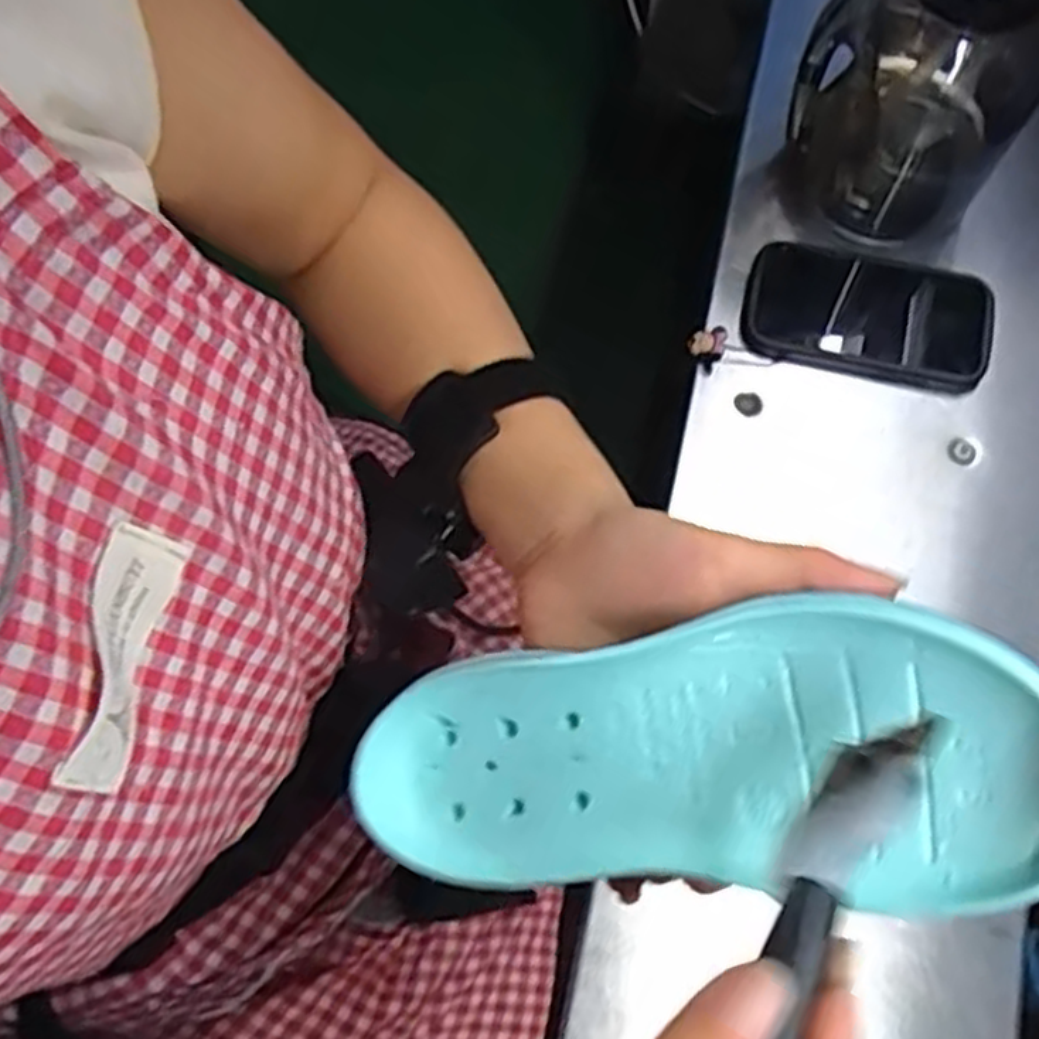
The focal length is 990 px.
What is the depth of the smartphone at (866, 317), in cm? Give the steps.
Opposite edges: (744, 295), (991, 340)
True size parallel to the image plane ~ 16.5 cm
Size in the image = sqrt((991 - 744)**2 + (340 - 295)**2) = 251 px
Distance from the camera = focal length * true size / size in the image = 990 * 16.5 / 251 = 65.1 cm
